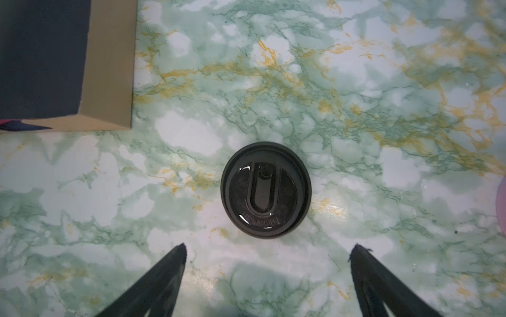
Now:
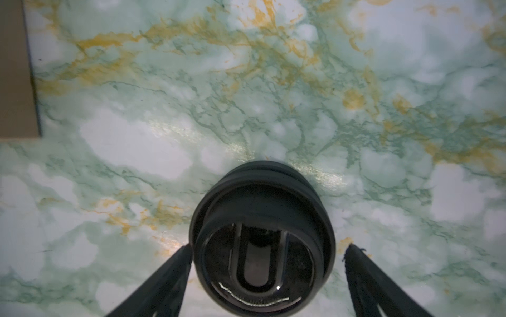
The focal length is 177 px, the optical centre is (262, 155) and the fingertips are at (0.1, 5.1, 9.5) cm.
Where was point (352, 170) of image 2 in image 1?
[326, 151]
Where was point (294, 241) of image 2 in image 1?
[284, 174]
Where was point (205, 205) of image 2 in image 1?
[231, 162]
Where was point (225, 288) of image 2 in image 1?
[241, 213]
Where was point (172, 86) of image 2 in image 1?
[213, 98]
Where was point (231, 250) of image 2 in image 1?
[247, 183]
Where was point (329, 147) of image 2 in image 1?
[310, 136]
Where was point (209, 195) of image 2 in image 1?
[234, 156]
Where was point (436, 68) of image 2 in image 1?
[375, 88]
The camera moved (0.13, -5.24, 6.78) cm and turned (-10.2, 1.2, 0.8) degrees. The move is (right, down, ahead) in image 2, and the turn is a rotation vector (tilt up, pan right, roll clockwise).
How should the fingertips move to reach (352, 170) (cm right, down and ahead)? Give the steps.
Same point in image 1: (326, 151)
Lens distortion: small
Without the rotation = (326, 151) rotated by (10.2, -1.2, -0.8) degrees = (323, 118)
Shift in y = 118 - 170 = -52 px
Pixels from centre = 118 - 155 = -37 px
Depth = (focal length · move down - pixels from centre · move ahead) / shift = (177 · (-5.24) - (-37) · 6.78) / (-52) = (-927.48 - (-250.86)) / (-52) = -676.62 / (-52) = 13.0 cm
Right of the camera = (x - centre x) · depth / focal length = (352 - 262) · 13.0 / 177 = 6.6 cm
Down from the camera = (y - centre y) · depth / focal length = (170 - 155) · 13.0 / 177 = 1.1 cm
Offset = (right, down, depth) - fingertips = (6.6, 1.1, 13.0) - (0.1, 5.1, 9.5) = (6.5, -4.0, 3.5) cm
Would the fingertips close on that exact spot? no
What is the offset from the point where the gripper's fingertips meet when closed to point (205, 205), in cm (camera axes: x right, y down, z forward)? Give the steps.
Same point in image 1: (231, 162)
Lens distortion: small
Without the rotation = (231, 162) rotated by (10.2, -1.2, -0.8) degrees = (227, 131)
Shift in y = 131 - 205 = -74 px
Pixels from centre = 131 - 155 = -24 px
Depth = (focal length · move down - pixels from centre · move ahead) / shift = (177 · (-5.24) - (-24) · 6.78) / (-74) = (-927.48 - (-162.72)) / (-74) = -764.76 / (-74) = 10.3 cm
Right of the camera ≈ -3.4 cm
Down from the camera ≈ 2.7 cm
Offset = (right, down, depth) - fingertips = (-3.4, 2.7, 10.3) - (0.1, 5.1, 9.5) = (-3.5, -2.4, 0.8) cm
Would the fingertips close on that exact spot? no
